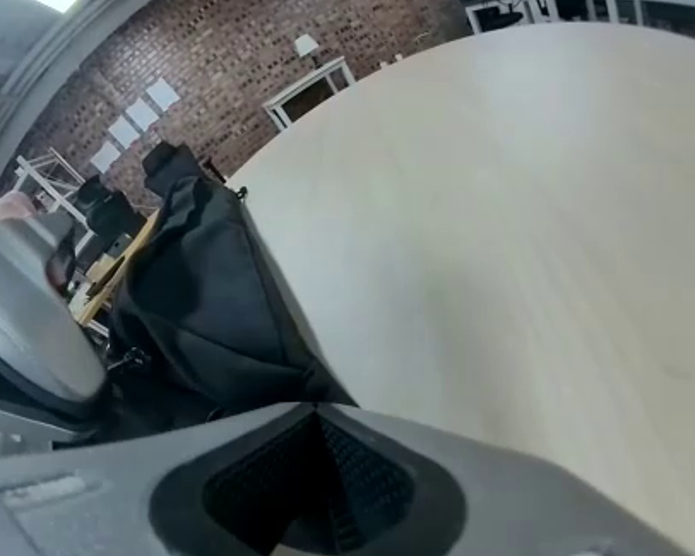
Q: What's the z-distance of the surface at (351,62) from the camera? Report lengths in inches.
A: About 95.7in
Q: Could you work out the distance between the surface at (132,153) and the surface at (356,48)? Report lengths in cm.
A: About 271.7cm
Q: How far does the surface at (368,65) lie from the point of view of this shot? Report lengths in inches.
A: About 99.3in
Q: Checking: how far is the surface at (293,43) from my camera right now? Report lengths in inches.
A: About 81.9in
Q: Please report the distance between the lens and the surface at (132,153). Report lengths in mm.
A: About 1951mm
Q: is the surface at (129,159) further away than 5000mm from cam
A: No
